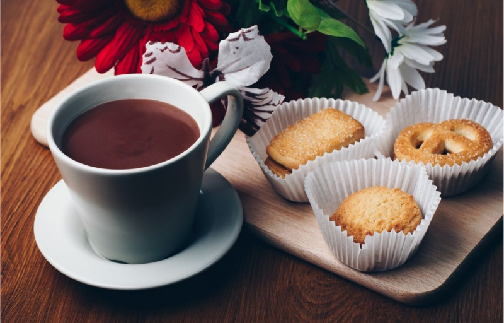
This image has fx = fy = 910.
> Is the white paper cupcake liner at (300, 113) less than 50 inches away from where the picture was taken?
Yes.
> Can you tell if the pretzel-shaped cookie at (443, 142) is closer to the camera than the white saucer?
No.
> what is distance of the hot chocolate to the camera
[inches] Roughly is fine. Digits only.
20
